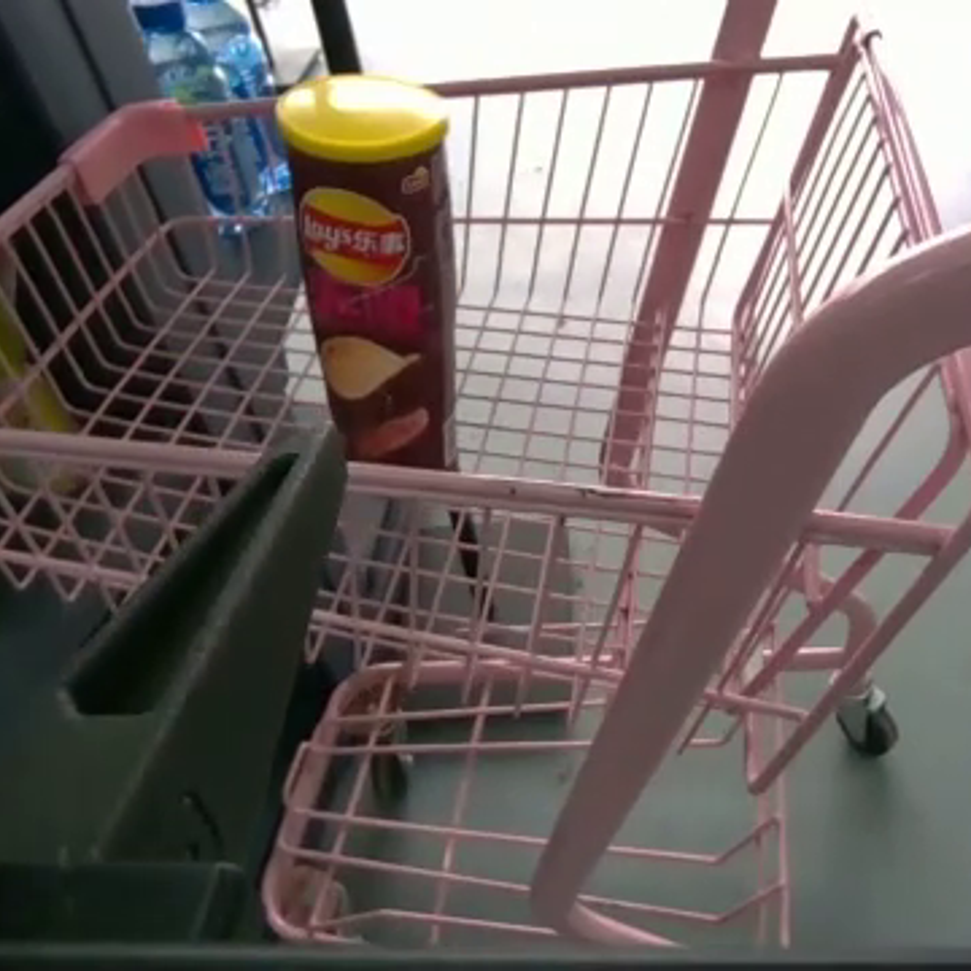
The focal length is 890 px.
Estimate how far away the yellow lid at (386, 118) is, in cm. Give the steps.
True span ≈ 6.4 cm
Opposite edges: (279, 118), (446, 118)
Span in the image = 446 − 279 = 167 px
Distance from the camera = focal length × true span ÷ span in the image = 890 × 6.4 ÷ 167 = 34.1 cm
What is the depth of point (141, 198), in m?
0.549
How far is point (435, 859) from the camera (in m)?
0.869
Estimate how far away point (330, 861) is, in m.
0.814
